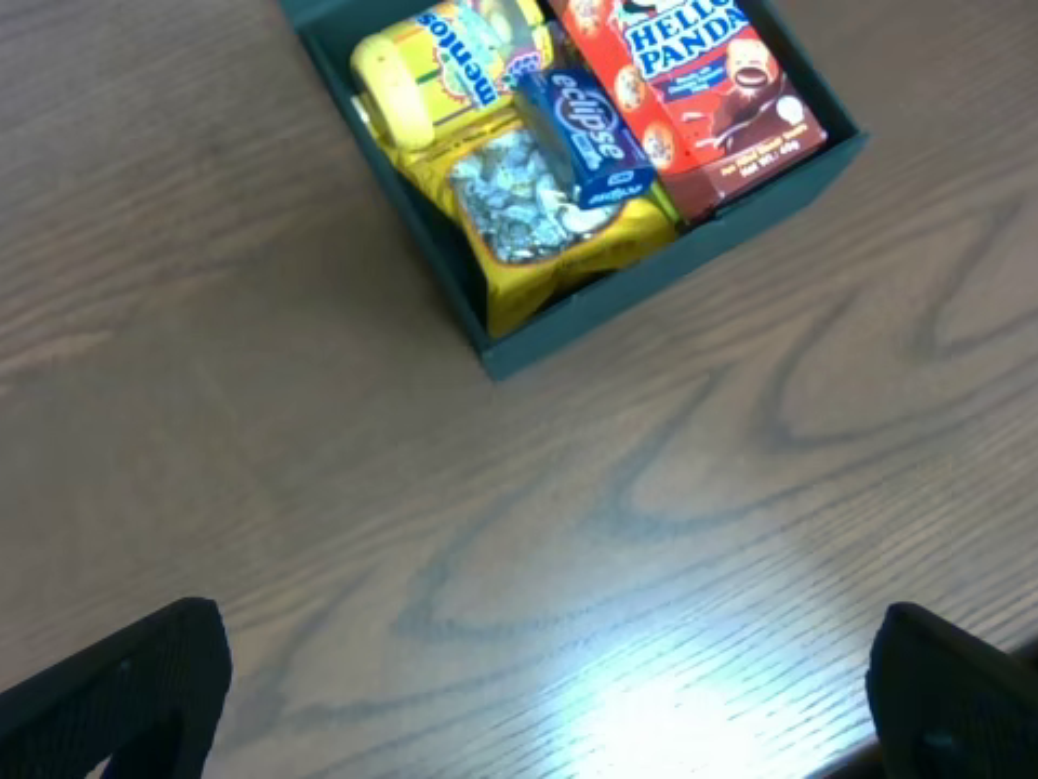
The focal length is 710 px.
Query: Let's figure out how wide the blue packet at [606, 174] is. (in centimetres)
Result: ~3.9 centimetres
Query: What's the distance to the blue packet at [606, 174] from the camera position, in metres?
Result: ~0.324 metres
